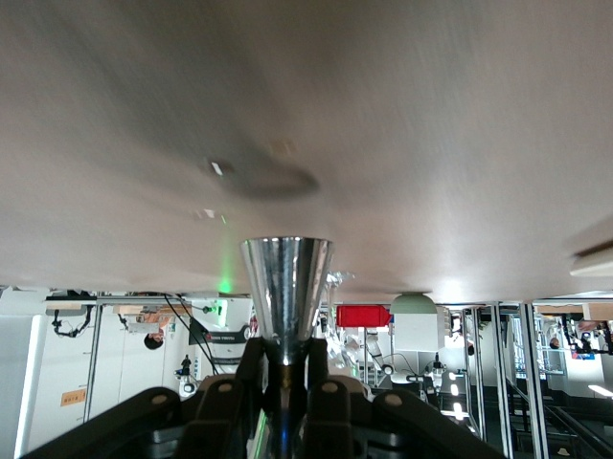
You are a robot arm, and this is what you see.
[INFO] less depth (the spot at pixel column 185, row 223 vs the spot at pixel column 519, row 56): spot at pixel column 519, row 56
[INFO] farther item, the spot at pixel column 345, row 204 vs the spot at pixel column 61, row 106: spot at pixel column 345, row 204
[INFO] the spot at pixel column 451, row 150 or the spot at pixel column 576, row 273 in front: spot at pixel column 451, row 150
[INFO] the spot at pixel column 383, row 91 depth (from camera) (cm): 8.8
